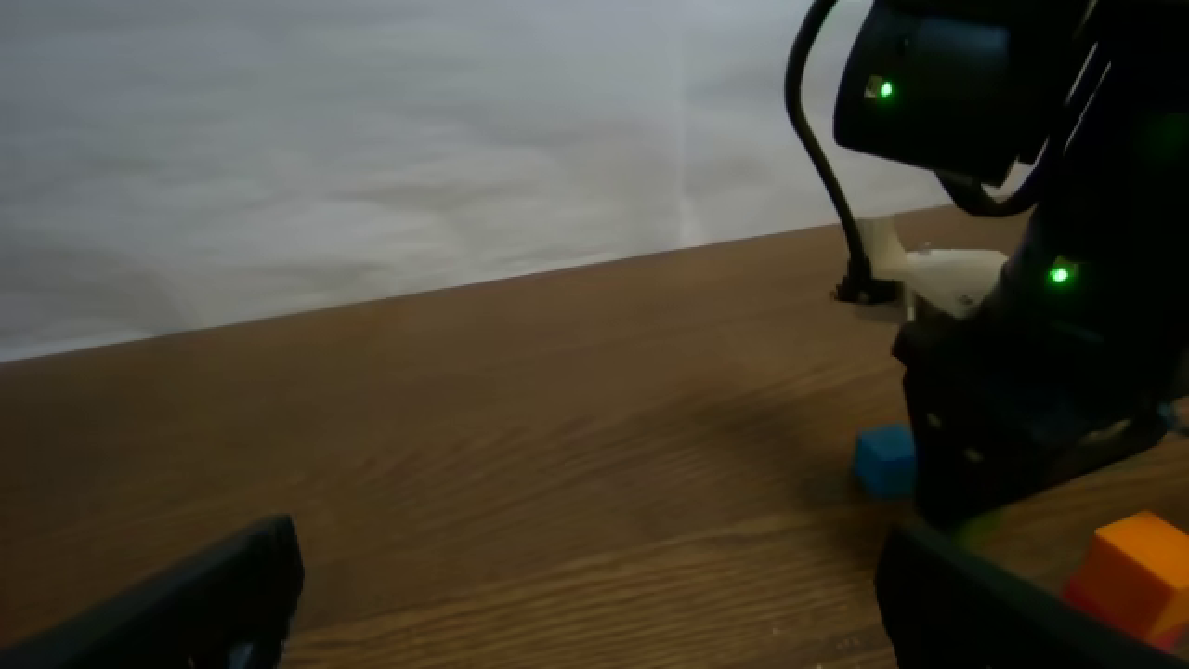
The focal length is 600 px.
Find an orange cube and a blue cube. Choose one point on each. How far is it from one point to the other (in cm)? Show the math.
Orange cube: at (1136, 569), depth: about 22.2 cm
Blue cube: at (885, 461), depth: about 32.5 cm
Offset in the image plane: about 4.5 cm
Depth offset = 32.5 - 22.2 = 10.3 cm
Total distance = sqrt(offset in the image plane^2 + depth offset^2) = sqrt(4.5^2 + 10.3^2) = 11.2 cm
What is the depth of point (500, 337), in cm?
53.3
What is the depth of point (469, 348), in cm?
52.0
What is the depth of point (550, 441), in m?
0.400
